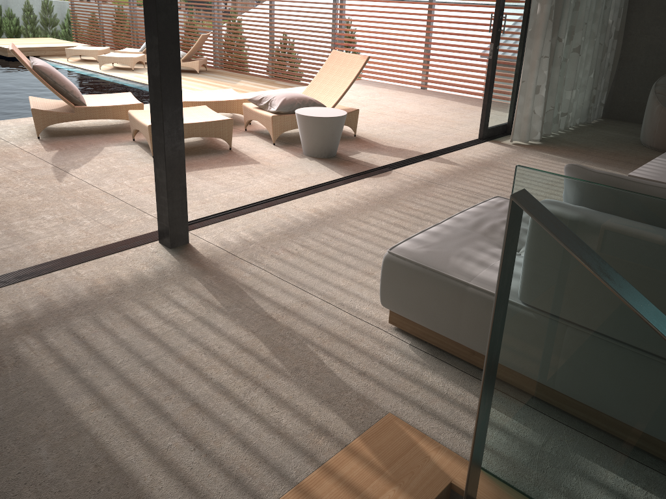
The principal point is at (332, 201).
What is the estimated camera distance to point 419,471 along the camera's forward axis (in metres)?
1.78

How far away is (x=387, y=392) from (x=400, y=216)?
1854 millimetres

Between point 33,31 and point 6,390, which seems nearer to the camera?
point 6,390

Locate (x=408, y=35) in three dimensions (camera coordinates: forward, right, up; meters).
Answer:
(9.43, 1.23, 2.73)

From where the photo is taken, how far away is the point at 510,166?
516 centimetres

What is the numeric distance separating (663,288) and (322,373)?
1.29m

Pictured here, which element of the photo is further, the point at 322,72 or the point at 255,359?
the point at 322,72

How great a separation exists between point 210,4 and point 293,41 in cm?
203

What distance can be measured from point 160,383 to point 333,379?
2.10 ft

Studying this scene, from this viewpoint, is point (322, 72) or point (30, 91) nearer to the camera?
point (322, 72)

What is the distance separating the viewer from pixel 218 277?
2.93 meters

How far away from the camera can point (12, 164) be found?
4661mm

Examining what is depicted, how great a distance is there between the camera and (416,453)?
6.06 ft

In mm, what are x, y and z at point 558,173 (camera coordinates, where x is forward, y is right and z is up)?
(5003, 1962, 245)

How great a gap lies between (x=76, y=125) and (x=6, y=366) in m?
4.34

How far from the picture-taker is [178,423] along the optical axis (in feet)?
6.32

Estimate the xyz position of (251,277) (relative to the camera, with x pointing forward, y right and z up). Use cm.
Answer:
(294, -42, -39)

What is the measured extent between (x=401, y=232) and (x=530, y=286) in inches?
80.7

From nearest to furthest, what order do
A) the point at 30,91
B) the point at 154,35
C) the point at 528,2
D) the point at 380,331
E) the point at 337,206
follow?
the point at 380,331, the point at 154,35, the point at 337,206, the point at 528,2, the point at 30,91

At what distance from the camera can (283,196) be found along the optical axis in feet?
13.5

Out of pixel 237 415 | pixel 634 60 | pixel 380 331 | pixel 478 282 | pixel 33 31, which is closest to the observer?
pixel 237 415

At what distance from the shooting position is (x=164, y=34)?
2853 millimetres

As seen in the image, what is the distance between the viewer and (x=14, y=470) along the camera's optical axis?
1.71 m
